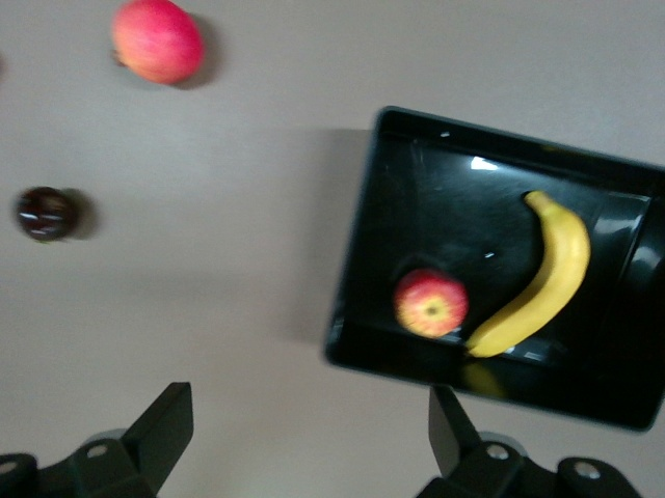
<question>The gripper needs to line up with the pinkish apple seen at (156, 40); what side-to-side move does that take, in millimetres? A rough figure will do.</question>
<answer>154 to the left</answer>
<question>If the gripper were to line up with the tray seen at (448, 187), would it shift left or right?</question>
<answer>right</answer>
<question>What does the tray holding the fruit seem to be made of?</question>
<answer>Shiny plastic</answer>
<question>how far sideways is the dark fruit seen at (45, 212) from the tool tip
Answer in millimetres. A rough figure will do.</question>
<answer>299 to the left</answer>
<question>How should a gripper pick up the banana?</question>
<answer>Grip it gently around the middle so that it doesn't bruise.</answer>
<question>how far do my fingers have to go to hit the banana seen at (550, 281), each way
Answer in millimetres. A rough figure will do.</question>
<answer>233 to the right / 11 up / 255 forward</answer>
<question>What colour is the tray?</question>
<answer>Black</answer>
